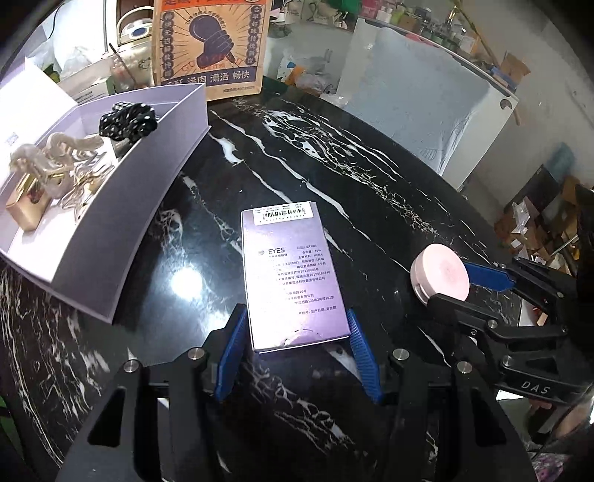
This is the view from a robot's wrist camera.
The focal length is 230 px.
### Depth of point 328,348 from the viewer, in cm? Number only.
12

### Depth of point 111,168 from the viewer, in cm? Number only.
17

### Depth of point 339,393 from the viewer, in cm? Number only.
11

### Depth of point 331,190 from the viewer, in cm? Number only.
19

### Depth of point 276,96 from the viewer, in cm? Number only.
29

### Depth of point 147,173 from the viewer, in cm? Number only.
13

